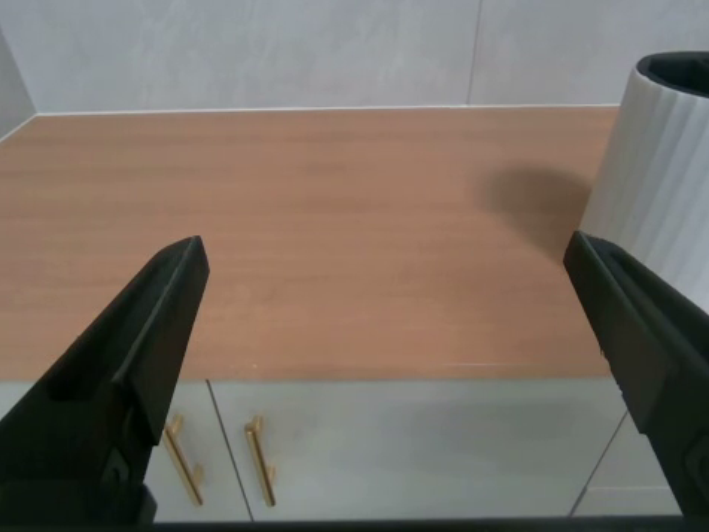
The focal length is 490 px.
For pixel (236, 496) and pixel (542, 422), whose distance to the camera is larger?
pixel (236, 496)
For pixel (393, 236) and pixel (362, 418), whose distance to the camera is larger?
pixel (393, 236)
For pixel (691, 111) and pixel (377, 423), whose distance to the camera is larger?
pixel (377, 423)
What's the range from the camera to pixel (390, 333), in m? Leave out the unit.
0.410
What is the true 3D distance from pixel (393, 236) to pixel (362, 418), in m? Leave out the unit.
0.197
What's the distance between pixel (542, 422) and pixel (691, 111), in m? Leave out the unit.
0.287
